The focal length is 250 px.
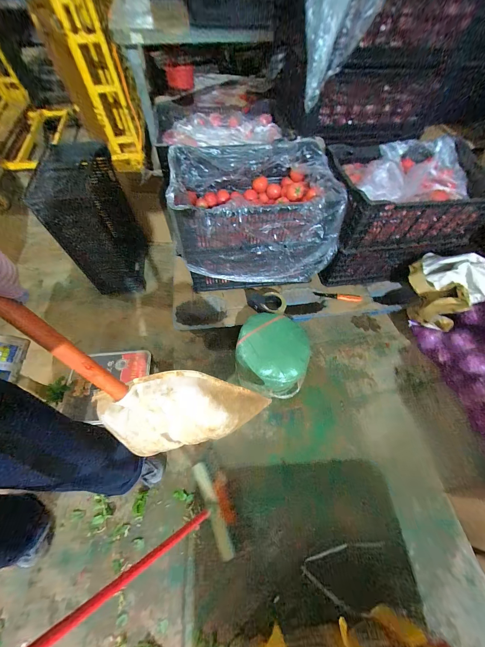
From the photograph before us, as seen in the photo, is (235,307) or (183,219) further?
(235,307)

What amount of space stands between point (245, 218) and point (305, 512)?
1112mm

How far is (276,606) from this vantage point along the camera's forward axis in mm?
796

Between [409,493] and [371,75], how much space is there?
1535mm

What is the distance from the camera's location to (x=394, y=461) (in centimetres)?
100.2

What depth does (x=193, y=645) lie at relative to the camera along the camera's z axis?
756 millimetres

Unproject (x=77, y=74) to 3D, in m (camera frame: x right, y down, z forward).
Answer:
(-0.824, -1.237, 1.234)

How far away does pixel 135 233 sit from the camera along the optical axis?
1535mm

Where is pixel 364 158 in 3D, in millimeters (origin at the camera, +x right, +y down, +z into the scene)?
(559, -754, 1132)

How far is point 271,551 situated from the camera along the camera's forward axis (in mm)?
866

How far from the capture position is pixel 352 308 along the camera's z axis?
3.841 feet

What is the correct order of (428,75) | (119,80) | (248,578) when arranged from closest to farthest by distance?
(248,578)
(428,75)
(119,80)

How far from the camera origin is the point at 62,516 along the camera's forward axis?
895mm

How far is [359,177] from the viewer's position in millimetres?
1050

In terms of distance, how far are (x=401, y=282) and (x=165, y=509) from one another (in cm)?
145.9

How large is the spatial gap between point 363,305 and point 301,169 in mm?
660

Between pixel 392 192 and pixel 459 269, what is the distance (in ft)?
1.455

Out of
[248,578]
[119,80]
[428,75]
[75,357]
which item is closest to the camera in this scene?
[75,357]

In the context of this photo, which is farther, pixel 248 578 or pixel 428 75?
pixel 428 75

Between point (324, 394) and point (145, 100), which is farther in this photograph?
point (145, 100)

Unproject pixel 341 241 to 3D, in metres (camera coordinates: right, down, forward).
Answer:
(0.393, -0.325, 0.984)

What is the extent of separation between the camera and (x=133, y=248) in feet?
5.219

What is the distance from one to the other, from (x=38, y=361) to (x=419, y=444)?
5.744 feet
